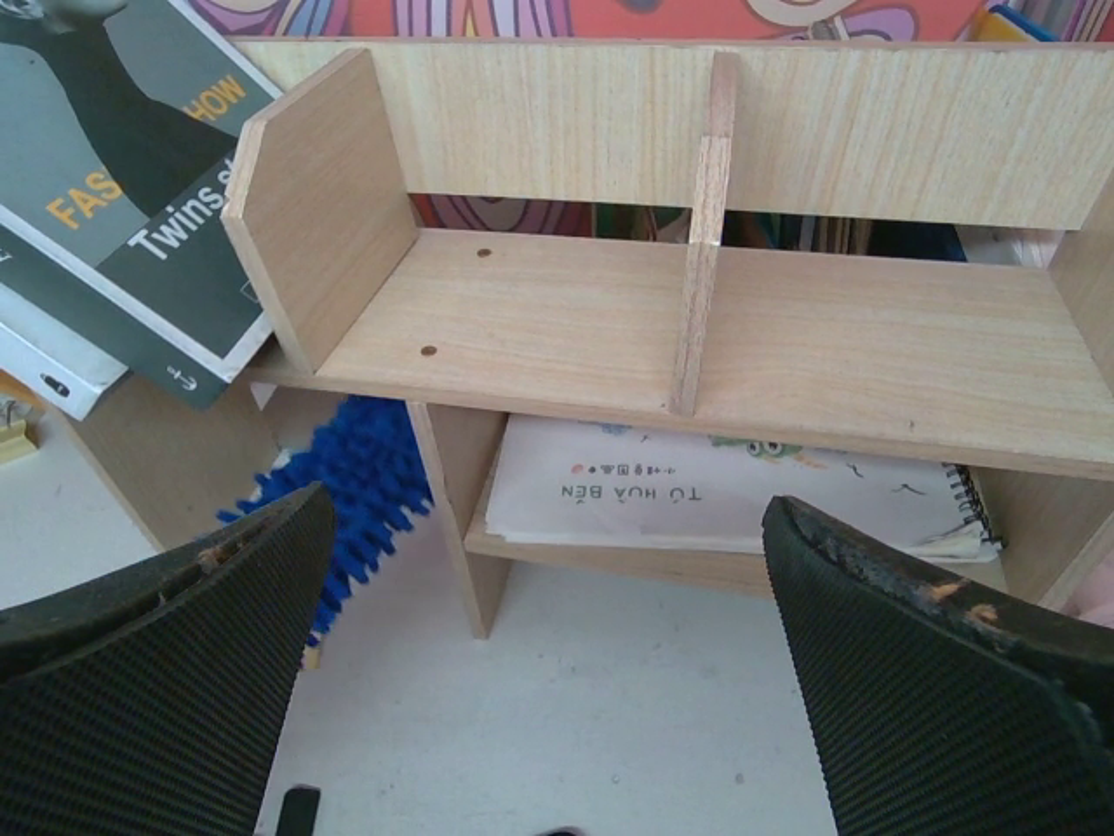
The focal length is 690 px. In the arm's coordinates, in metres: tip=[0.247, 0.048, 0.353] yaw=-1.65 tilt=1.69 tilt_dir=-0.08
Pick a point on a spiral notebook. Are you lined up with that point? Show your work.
Spiral notebook: pixel (578, 483)
Going straight down, the gripper lands at: (568, 711)
Gap right in the image ≈ 0.002 m
Gap up in the image ≈ 0.192 m
Image right, in the arm's axes = (cos(yaw), sin(yaw)) = (cos(-1.65), sin(-1.65)) = (-0.079, -0.997)
Image up, in the arm's axes = (-sin(yaw), cos(yaw)) = (0.997, -0.079)
Move = gap right × image right + gap up × image up = 0.002 × (-0.079, -0.997) + 0.192 × (0.997, -0.079) = (0.191, -0.017) m
Target = tip + move = (0.247, 0.048) + (0.191, -0.017) = (0.438, 0.031) m
Length of the move = √(0.191² + (-0.017)²) = 0.192 m
Lined up (within 0.02 m)? 0.192 ≥ 0.02, so no
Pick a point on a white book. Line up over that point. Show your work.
White book: pixel (44, 356)
Going straight down, the gripper lands at: (568, 711)
Gap right in the image ≈ -0.224 m
Gap up in the image ≈ 0.136 m
Image right, in the arm's axes = (cos(yaw), sin(yaw)) = (cos(-1.65), sin(-1.65)) = (-0.079, -0.997)
Image up, in the arm's axes = (-sin(yaw), cos(yaw)) = (0.997, -0.079)
Move = gap right × image right + gap up × image up = -0.224 × (-0.079, -0.997) + 0.136 × (0.997, -0.079) = (0.153, 0.213) m
Target = tip + move = (0.247, 0.048) + (0.153, 0.213) = (0.400, 0.261) m
Length of the move = √(0.153² + 0.213²) = 0.262 m
Lined up before the move (within 0.02 m)? 0.262 ≥ 0.02, so no
